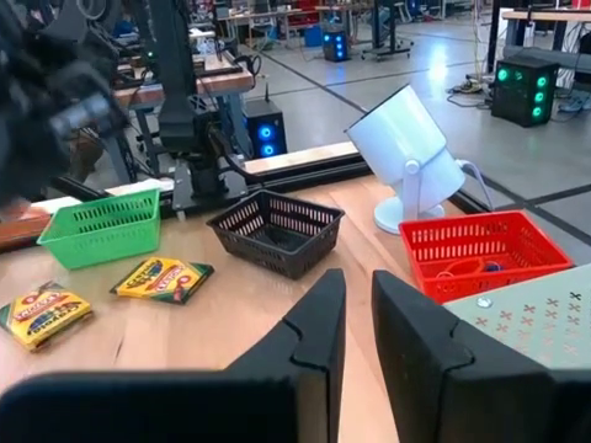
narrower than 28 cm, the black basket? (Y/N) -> Y
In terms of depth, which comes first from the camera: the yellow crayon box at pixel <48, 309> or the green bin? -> The yellow crayon box
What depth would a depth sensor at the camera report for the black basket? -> About 60.0 cm
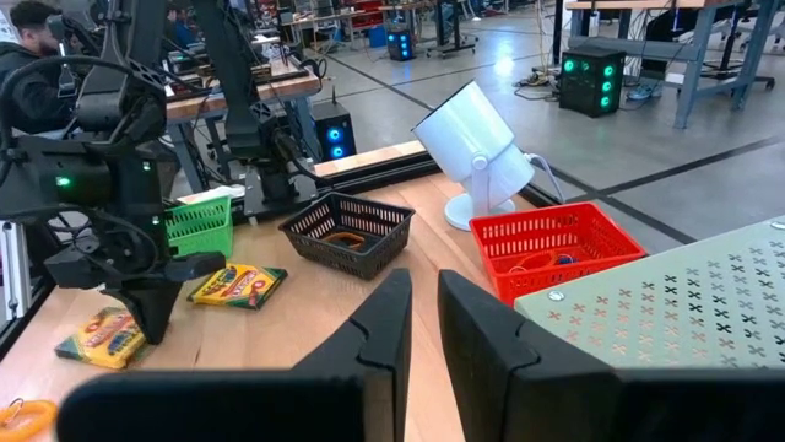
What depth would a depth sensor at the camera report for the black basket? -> About 60.7 cm
